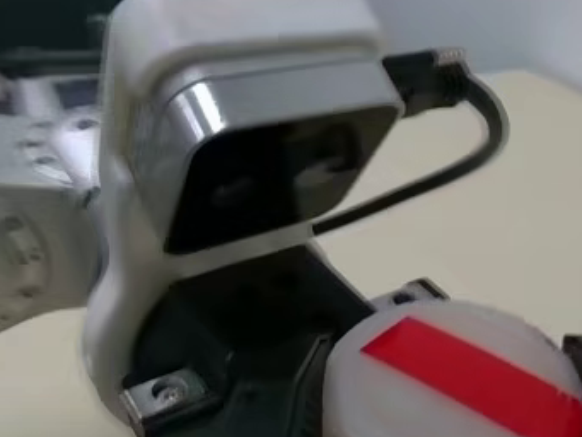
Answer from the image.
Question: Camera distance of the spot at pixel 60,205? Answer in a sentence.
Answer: I'd say 19.4 centimeters.

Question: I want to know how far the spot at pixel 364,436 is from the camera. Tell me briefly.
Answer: 8.4 centimeters.

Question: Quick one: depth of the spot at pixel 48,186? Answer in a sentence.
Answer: I'd say 19.1 centimeters.

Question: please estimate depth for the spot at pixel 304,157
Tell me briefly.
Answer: 12.5 centimeters.

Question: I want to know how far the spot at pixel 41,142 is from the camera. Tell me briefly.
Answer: 20.5 centimeters from the camera.

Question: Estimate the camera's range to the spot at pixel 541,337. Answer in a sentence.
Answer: The camera is 9.5 centimeters from the spot at pixel 541,337.

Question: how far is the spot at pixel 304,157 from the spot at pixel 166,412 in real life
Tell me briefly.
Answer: Looks like 5.8 centimeters.

